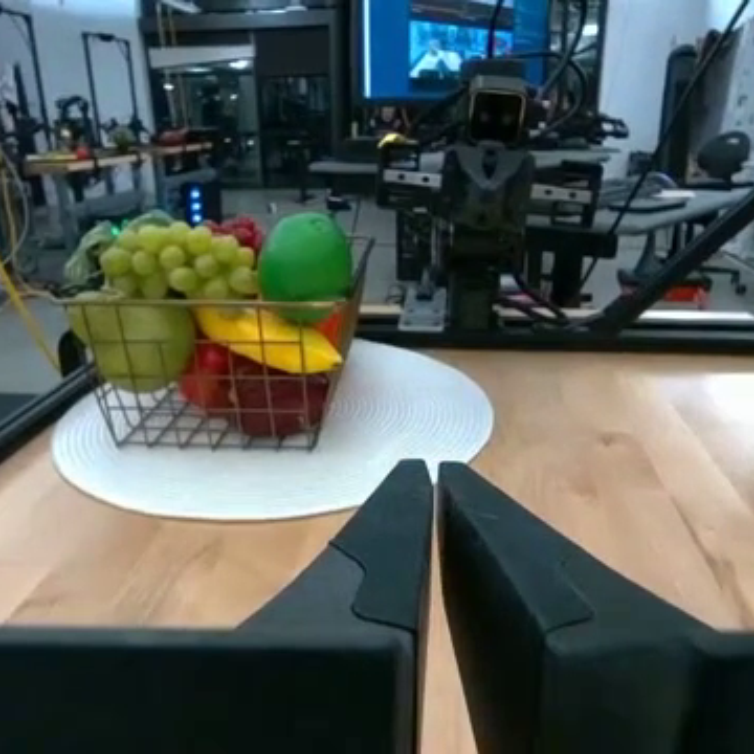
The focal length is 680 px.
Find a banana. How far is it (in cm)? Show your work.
Pixel: (285, 346)
Edge pixels: (195, 310), (338, 365)
Apparent size = sqrt((338 - 195)^2 + (365 - 310)^2) = 153 px
Actual size: about 11.7 cm
Distance = focal length * actual size / apparent size = 680 * 11.7 / 153 = 52.0 cm
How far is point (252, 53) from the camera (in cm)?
486.3
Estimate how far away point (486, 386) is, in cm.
64.3
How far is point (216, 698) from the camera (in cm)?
3.5
